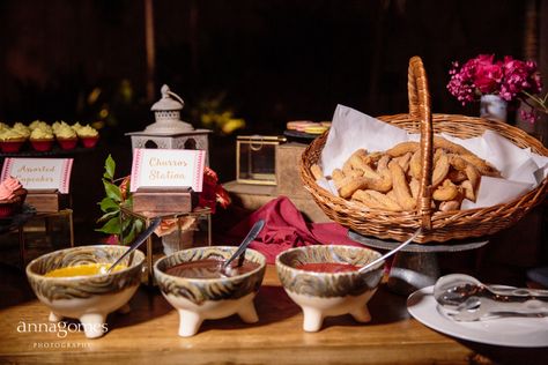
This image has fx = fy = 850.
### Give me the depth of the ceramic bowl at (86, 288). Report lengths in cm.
111.0

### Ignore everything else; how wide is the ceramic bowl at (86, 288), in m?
0.143

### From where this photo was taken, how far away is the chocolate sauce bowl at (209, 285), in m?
1.109

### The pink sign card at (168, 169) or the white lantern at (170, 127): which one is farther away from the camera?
white lantern

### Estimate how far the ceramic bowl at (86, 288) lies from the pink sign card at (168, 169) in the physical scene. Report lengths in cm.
29.6

